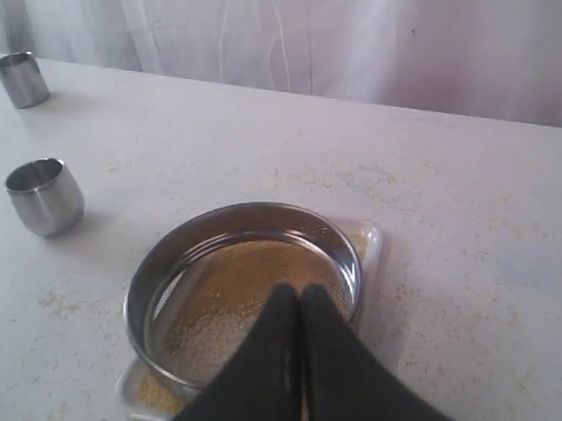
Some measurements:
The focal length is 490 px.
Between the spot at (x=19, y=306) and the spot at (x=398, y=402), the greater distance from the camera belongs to the spot at (x=19, y=306).
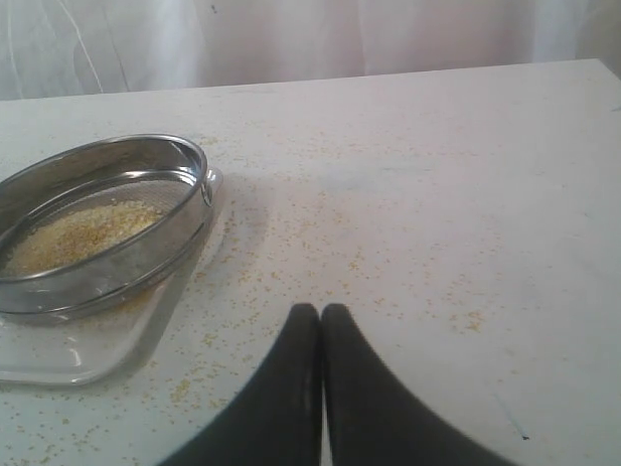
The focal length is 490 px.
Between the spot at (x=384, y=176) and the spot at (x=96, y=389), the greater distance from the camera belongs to the spot at (x=384, y=176).
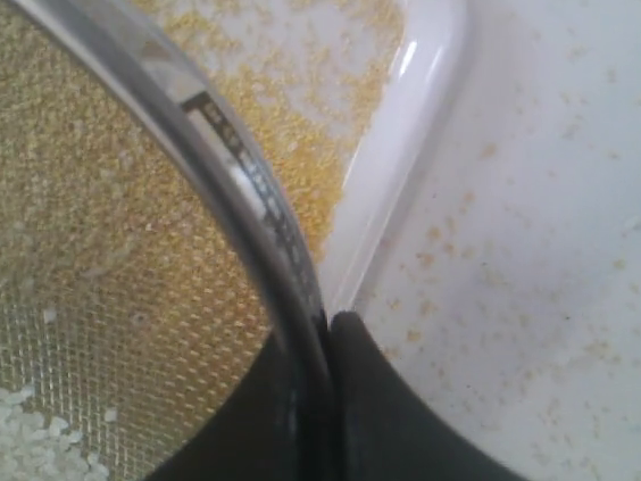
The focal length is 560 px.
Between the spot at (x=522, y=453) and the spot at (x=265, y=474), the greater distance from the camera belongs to the spot at (x=522, y=453).
